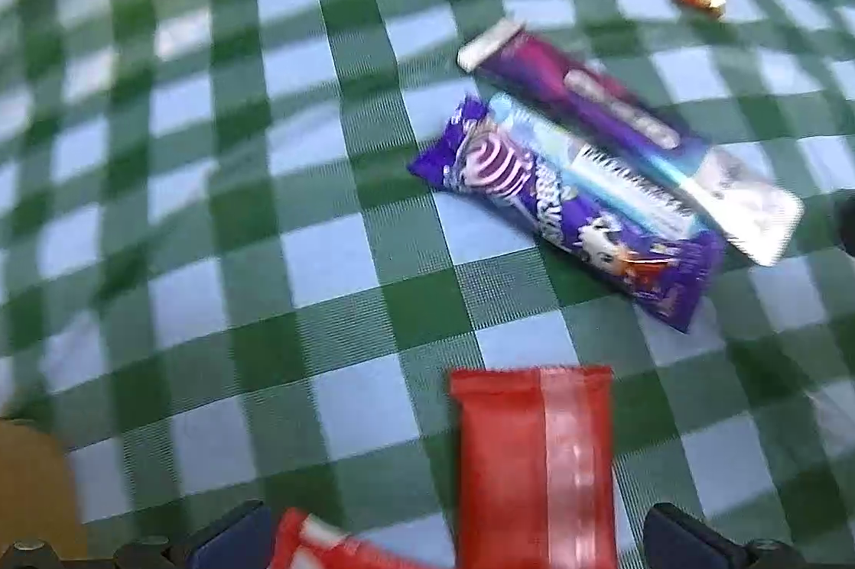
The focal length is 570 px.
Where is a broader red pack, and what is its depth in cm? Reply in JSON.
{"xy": [536, 522], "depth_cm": 17.7}
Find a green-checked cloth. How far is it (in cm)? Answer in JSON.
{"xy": [154, 92], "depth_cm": 23.0}
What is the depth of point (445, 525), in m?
0.185
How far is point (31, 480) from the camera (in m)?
0.163
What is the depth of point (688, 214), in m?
0.211
